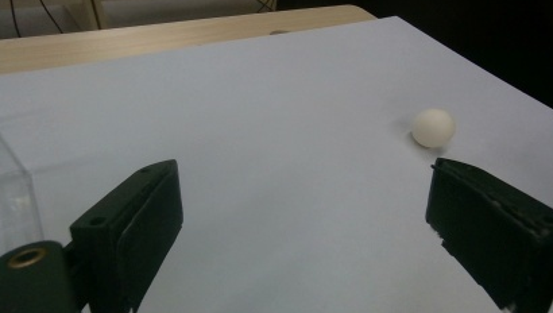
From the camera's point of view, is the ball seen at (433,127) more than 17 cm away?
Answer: yes
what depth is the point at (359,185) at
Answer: Its depth is about 25.5 cm.
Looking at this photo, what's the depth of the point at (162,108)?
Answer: Looks like 27.0 cm.
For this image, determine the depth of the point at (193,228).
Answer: It's 20.1 cm away.
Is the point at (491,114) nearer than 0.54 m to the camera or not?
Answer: yes
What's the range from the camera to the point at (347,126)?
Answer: Depth: 30.6 cm.
